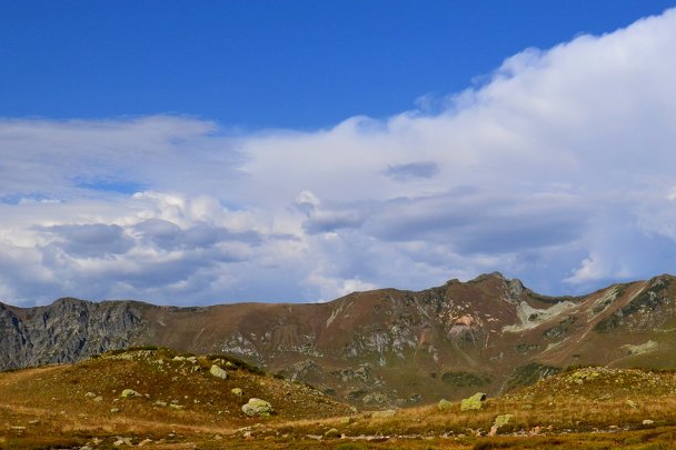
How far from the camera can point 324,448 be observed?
7121 cm

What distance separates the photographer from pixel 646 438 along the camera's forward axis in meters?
64.6

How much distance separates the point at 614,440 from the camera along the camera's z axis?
213ft

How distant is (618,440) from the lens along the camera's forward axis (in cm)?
6457

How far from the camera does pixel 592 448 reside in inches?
2364

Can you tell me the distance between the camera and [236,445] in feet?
264

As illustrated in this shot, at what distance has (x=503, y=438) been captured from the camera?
73157 mm

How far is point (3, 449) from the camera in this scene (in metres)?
72.2
